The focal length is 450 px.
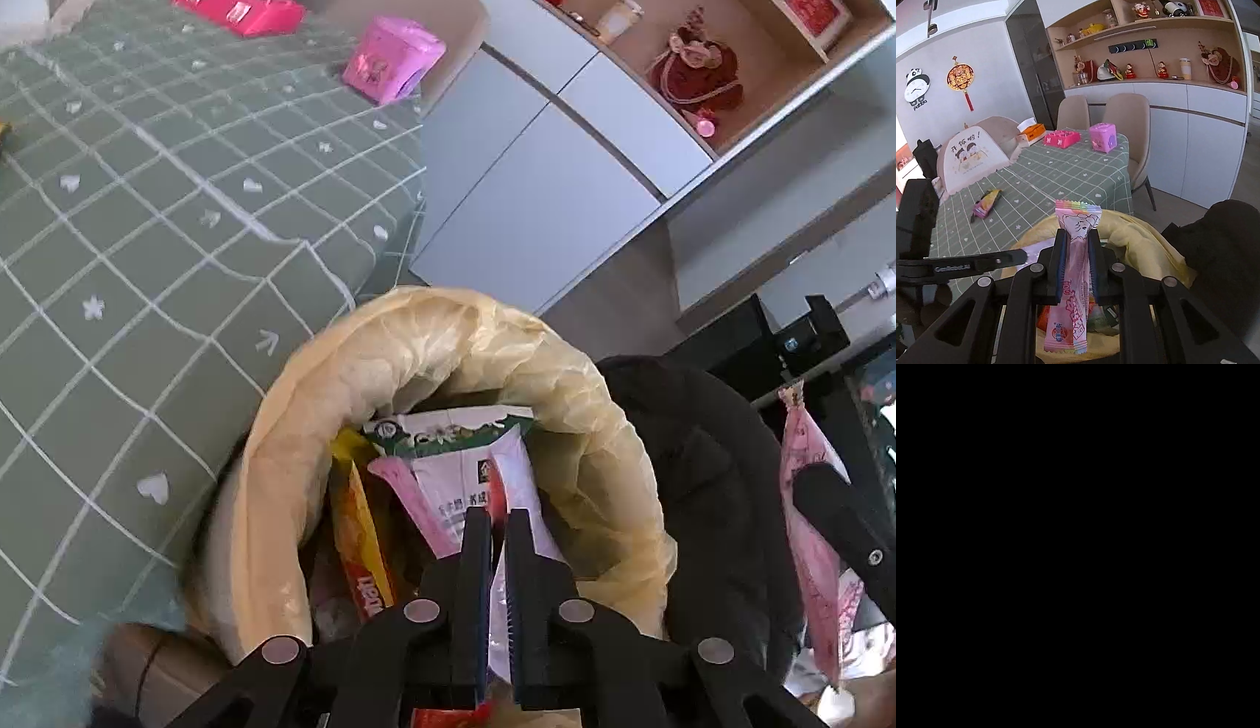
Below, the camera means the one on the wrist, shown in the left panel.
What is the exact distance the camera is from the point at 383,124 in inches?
16.96

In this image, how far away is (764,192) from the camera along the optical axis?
2608mm

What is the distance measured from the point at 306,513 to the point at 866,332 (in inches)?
80.81

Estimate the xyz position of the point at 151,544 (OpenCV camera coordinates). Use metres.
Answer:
(-0.134, 0.075, 0.158)

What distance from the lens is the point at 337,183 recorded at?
338 millimetres

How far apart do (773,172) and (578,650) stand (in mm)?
3917

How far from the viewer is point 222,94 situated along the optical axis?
319 mm

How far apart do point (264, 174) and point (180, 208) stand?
0.077 meters

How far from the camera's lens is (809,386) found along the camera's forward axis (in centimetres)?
149.6

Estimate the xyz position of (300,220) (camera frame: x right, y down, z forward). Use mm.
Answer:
(-104, -101, 296)

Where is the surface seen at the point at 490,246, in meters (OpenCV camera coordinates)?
(0.128, -0.361, 1.350)

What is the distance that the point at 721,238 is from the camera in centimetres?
282.8

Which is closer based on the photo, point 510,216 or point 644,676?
point 644,676

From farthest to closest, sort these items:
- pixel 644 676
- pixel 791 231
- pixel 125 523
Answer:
pixel 791 231 → pixel 125 523 → pixel 644 676

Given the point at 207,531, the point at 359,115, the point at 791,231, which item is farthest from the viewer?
the point at 791,231

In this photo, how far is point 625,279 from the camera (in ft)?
8.426

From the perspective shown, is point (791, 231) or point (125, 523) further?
point (791, 231)

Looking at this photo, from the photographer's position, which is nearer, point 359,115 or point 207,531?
point 207,531

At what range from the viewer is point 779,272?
2.215 metres

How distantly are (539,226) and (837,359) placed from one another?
136.2cm

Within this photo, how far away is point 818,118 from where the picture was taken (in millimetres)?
2364

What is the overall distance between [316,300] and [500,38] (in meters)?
1.074

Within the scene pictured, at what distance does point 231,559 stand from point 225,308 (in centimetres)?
15.6
